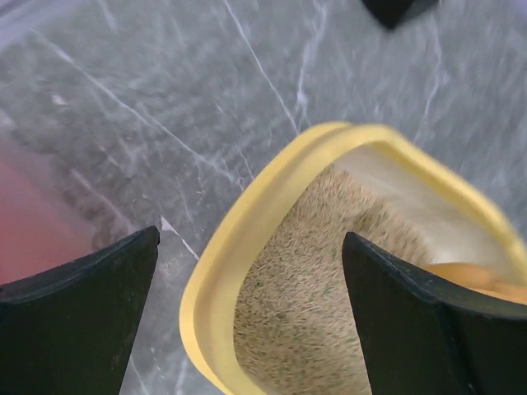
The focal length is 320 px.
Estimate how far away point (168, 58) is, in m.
0.40
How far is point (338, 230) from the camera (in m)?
0.38
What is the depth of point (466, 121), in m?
0.45
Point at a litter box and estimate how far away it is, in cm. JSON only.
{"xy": [330, 156], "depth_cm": 24.9}
